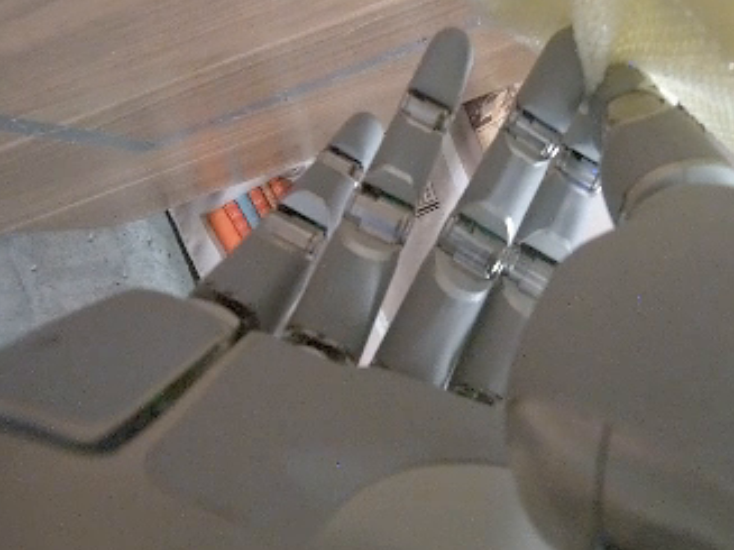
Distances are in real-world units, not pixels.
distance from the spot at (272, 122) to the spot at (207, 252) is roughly 32.2 centimetres
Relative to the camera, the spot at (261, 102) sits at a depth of 39.2 centimetres.
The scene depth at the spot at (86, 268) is 65.3 centimetres.
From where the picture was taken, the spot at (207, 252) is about 73.1 centimetres away.
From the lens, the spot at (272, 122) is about 45.2 centimetres away.
